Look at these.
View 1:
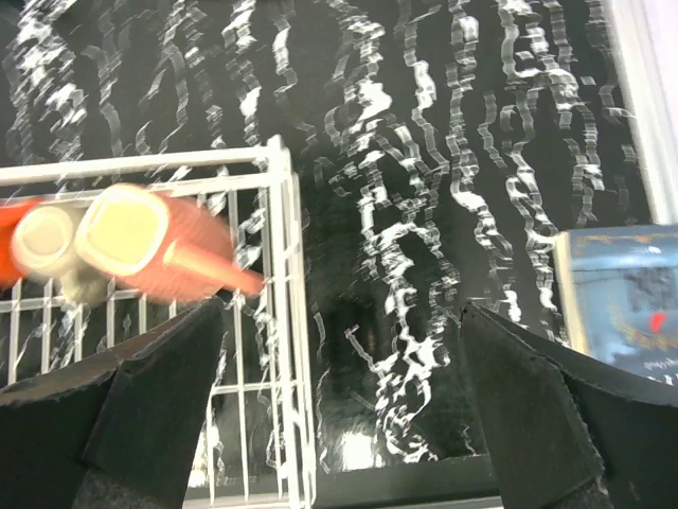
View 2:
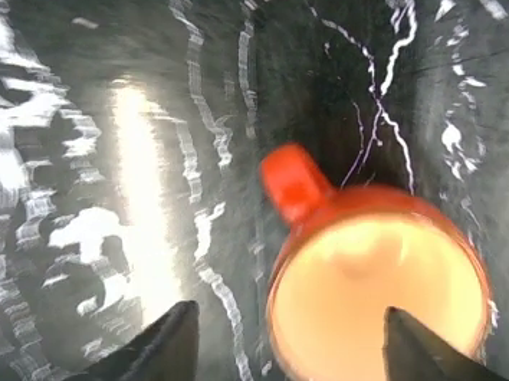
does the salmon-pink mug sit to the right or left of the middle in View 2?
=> right
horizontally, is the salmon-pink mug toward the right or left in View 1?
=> left
